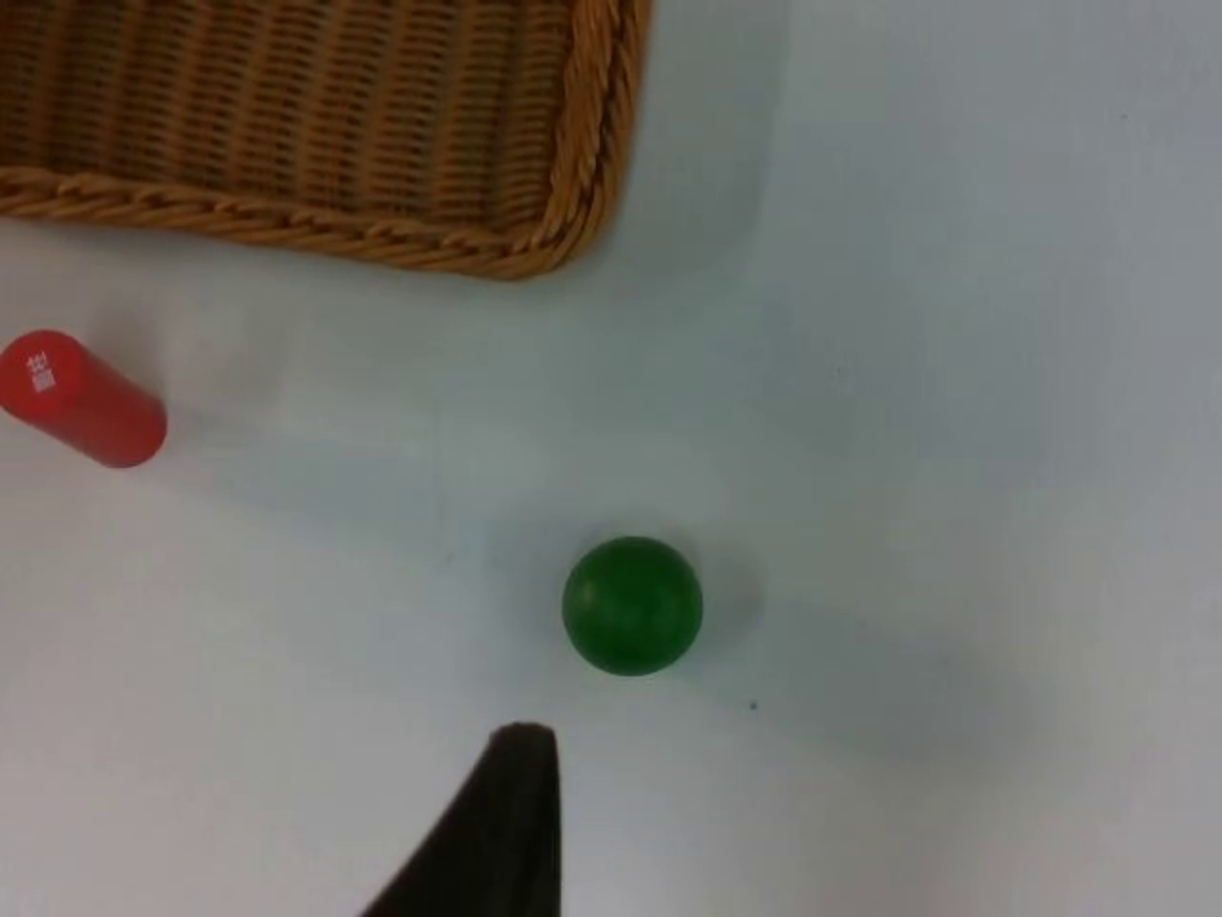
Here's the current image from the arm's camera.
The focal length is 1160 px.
Prompt: Reading the scene right to left like a line of text, which comes first, the red cylinder near [58, 386] or the green ball? Return JSON.
Response: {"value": "the green ball"}

Prompt: Claim one: the red cylinder near [58, 386] sits left of the green ball. Claim two: the red cylinder near [58, 386] sits right of the green ball. Which claim is false, the second claim or the first claim? Return JSON.
Response: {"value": "the second claim"}

Prompt: To push the basket near [426, 134] off the nearer of the photo's left and right edges, which side of it do I poke, right or left? Return JSON.
Response: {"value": "right"}

Prompt: To move the basket near [426, 134] closer to the middle of the picture, which way would it have to go, left or right? Return JSON.
Response: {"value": "right"}

